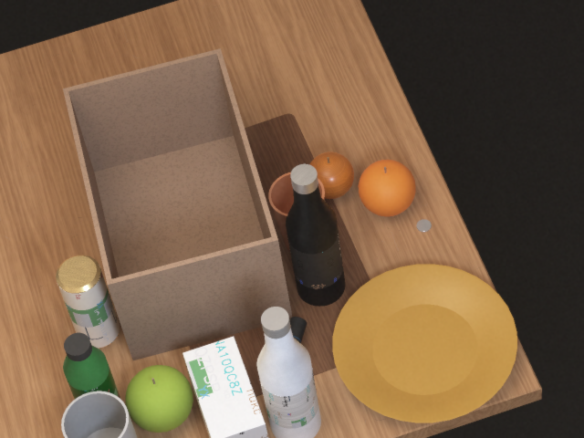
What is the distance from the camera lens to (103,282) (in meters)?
2.086

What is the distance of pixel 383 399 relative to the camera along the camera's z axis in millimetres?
2071

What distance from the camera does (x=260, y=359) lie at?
195.7 centimetres

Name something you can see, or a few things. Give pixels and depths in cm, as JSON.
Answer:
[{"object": "bottle", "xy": [314, 241], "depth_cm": 205.5}, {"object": "can", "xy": [88, 299], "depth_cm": 207.5}]

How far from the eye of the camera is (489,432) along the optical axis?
9.685ft

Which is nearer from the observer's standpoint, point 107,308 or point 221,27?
point 107,308

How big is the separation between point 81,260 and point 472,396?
48.1cm

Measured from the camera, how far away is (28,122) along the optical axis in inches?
93.73

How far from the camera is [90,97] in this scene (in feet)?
7.217

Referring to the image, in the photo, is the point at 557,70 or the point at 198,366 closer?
the point at 198,366

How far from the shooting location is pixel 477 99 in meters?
3.354

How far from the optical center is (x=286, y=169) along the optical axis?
2293mm

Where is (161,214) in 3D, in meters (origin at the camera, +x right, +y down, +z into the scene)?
(-0.167, -0.005, 2.267)

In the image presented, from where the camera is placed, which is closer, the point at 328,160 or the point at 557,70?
the point at 328,160

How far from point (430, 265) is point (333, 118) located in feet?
0.919

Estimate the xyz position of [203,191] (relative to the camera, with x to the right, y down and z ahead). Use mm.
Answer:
(-113, -36, 2282)

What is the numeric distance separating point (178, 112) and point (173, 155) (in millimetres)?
77

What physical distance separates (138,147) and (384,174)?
333 mm
